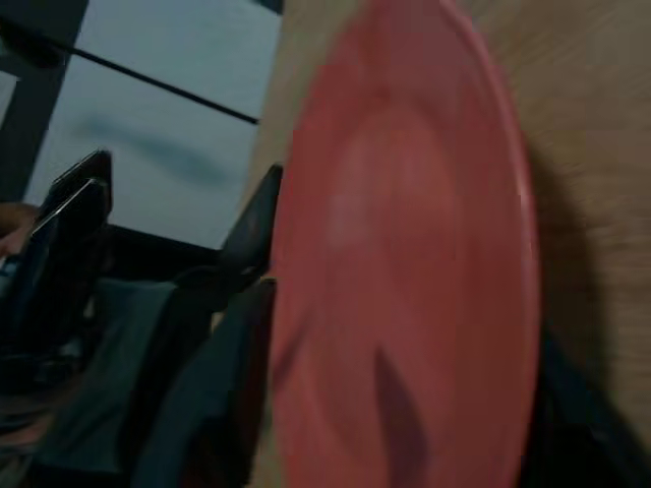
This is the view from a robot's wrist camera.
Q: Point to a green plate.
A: Not in view.
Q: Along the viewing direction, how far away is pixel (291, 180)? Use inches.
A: 8.9 inches.
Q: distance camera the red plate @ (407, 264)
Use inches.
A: 5.9 inches.
